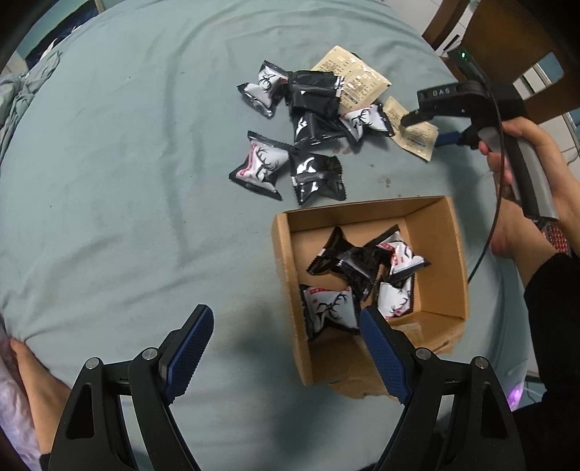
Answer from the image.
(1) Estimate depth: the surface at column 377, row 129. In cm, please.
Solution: 21.6 centimeters
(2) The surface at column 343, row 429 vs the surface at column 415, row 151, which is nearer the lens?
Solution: the surface at column 343, row 429
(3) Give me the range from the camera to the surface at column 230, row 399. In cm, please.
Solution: 19.3 centimeters
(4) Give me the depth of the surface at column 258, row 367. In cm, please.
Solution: 20.2 centimeters
